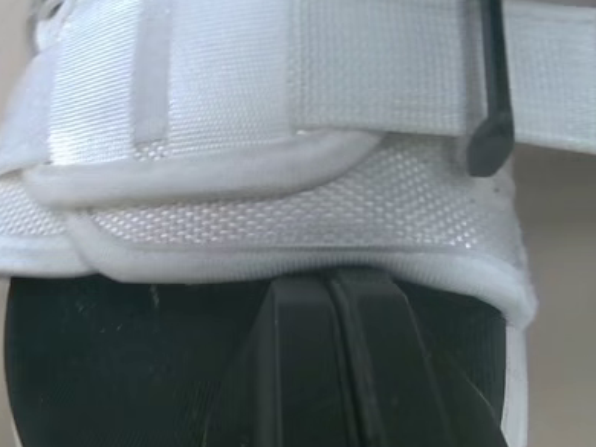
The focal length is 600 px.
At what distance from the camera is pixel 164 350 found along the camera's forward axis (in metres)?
0.098

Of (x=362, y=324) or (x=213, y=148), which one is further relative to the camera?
(x=213, y=148)

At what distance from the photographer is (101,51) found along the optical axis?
0.106 m

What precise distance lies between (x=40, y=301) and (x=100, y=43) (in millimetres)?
51

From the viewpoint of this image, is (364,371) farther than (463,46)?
No

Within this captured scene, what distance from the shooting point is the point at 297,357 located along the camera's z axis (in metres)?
0.063

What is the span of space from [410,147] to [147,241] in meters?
0.045

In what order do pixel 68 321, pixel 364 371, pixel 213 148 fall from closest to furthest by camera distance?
pixel 364 371 → pixel 213 148 → pixel 68 321

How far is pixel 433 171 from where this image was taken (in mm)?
98

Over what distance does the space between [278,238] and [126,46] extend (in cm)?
4.4

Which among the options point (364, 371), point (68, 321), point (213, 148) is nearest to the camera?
point (364, 371)

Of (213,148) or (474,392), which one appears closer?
(474,392)

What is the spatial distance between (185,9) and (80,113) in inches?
0.98

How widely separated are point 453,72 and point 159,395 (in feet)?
0.227

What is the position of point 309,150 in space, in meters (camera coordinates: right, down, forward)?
(0.002, -0.010, 0.087)

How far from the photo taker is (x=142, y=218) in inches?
3.87

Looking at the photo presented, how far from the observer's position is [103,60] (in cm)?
10.5

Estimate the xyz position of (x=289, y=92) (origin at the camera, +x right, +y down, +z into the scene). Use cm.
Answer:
(-0.1, -1.9, 8.9)

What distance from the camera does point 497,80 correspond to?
0.095 metres

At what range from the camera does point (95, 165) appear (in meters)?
0.098

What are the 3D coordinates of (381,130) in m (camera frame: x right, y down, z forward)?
(0.012, -0.014, 0.090)

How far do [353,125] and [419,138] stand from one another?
0.013 meters

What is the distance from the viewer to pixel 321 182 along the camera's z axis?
8.9cm
